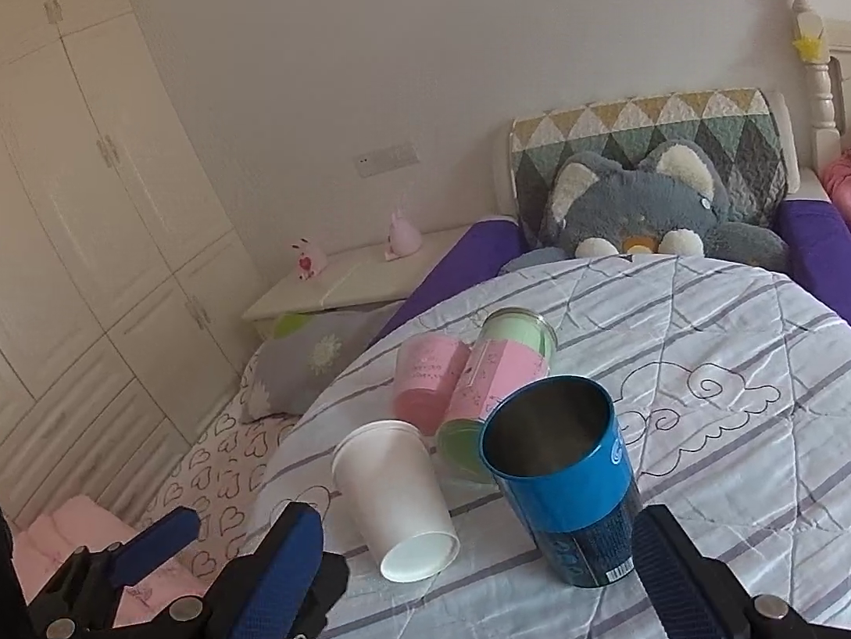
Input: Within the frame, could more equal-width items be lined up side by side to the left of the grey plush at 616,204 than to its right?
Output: yes
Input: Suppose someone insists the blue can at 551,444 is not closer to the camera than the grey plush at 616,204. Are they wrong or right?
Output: wrong
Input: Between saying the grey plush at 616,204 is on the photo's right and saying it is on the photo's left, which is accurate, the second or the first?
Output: the first
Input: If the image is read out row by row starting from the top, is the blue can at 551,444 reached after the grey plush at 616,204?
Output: yes
